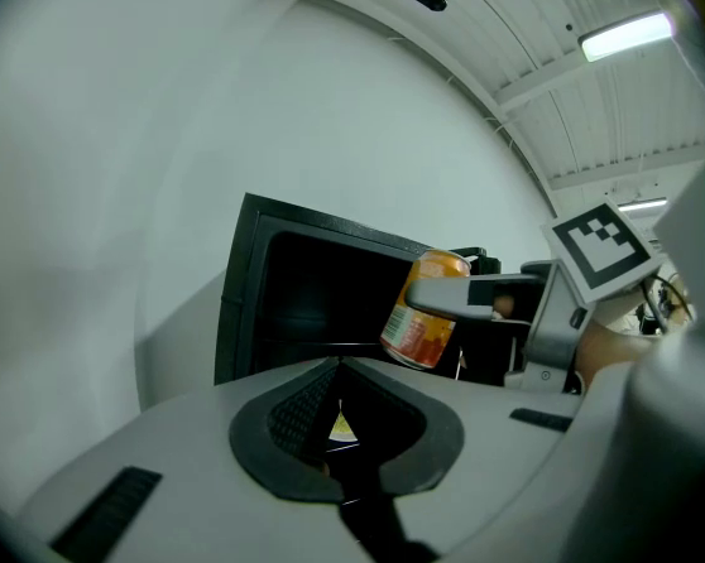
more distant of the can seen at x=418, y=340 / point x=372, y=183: Point x=372, y=183.
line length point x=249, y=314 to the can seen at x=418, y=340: 16.9 centimetres.
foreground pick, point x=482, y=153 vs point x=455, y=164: Point x=455, y=164.
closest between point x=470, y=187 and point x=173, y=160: Point x=173, y=160.
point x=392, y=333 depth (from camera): 19.3 centimetres.
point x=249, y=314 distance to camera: 17.9 centimetres.
